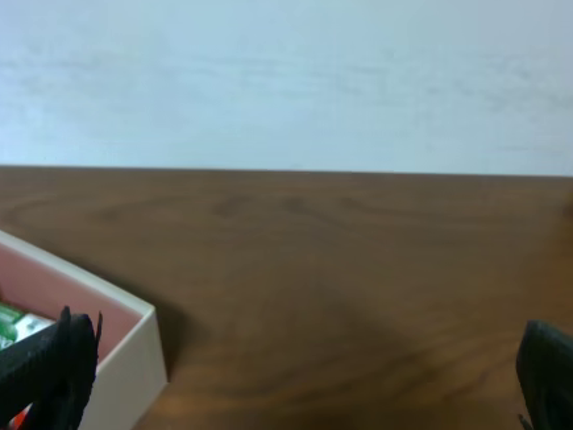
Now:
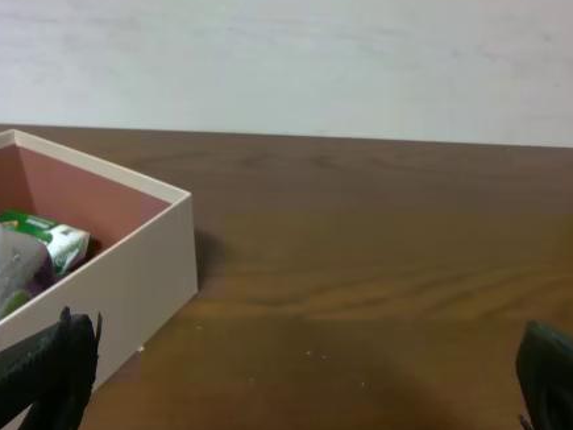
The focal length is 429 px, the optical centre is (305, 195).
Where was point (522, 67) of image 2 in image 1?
[500, 103]
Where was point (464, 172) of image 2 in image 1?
[439, 213]
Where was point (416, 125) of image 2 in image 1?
[393, 159]
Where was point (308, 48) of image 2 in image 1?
[283, 87]
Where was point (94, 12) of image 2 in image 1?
[55, 55]
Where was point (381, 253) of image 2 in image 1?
[351, 324]
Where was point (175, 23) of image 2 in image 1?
[143, 64]
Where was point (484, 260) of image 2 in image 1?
[451, 328]
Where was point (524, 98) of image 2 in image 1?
[502, 131]
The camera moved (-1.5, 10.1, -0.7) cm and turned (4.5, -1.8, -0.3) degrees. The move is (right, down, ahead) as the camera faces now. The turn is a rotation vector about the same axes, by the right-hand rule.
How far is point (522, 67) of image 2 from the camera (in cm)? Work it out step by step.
In image 1: (500, 103)
Lens distortion: small
Corrected for the turn = (500, 103) rotated by (-4.5, 1.8, 0.3) degrees = (514, 138)
Disparity in y = 138 - 67 = 71 px
Pixels from centre = 138 - 195 = -57 px
Depth = (focal length * move down - pixels from centre * move ahead) / disparity = (429 * 10.1 - (-57) * (-0.7)) / 71 = (4332.9 - 39.9) / 71 = 4293 / 71 = 60.5 cm
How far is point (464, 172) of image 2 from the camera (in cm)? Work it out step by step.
In image 1: (439, 213)
Lens distortion: small
Corrected for the turn = (439, 213) rotated by (-4.5, 1.8, 0.3) degrees = (455, 248)
Disparity in y = 248 - 172 = 76 px
Pixels from centre = 248 - 195 = 53 px
Depth = (focal length * move down - pixels from centre * move ahead) / disparity = (429 * 10.1 - 53 * (-0.7)) / 76 = (4332.9 - (-37.1)) / 76 = 4370 / 76 = 57.5 cm
